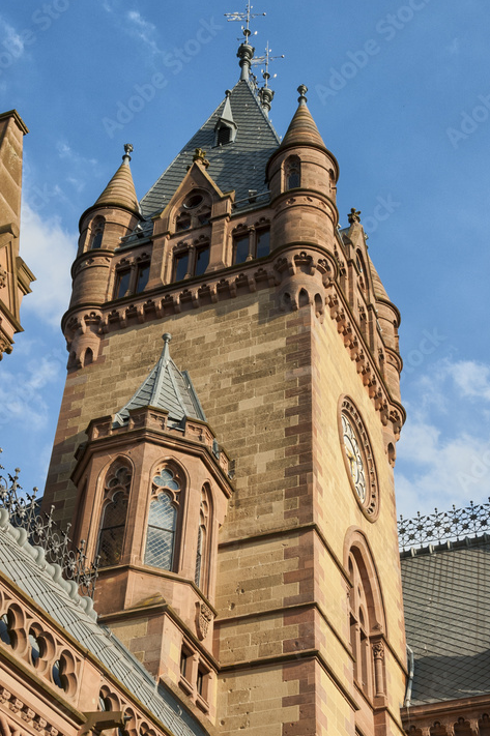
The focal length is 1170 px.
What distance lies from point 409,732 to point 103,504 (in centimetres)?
944

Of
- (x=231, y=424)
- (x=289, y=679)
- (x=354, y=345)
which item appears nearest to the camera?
(x=289, y=679)

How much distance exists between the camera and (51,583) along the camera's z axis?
1804 cm

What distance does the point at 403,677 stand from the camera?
2902 centimetres

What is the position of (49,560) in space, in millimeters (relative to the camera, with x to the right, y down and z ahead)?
(-3888, 3824, 23071)

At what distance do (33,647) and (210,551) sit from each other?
10888 mm

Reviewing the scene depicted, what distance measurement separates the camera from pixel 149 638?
20.9 meters

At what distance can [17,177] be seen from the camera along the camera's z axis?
15883 mm

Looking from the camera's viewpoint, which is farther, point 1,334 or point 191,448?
point 191,448

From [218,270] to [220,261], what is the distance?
52cm

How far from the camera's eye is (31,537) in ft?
82.5

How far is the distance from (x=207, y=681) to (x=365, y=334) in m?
14.4

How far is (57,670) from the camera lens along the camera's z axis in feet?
45.5

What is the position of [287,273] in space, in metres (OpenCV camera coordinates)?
(1.08, -2.39, 29.72)

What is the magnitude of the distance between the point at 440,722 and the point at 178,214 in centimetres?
1618

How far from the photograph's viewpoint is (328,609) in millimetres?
23704

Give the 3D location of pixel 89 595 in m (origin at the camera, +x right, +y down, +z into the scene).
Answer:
(-2.96, 4.34, 22.09)

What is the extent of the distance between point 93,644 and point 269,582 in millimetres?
6678

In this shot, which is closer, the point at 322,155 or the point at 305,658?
the point at 305,658

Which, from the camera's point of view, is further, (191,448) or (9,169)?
(191,448)

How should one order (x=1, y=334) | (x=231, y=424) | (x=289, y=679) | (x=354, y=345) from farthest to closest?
(x=354, y=345)
(x=231, y=424)
(x=289, y=679)
(x=1, y=334)

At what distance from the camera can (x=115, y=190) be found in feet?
119

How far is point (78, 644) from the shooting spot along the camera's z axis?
13.9m
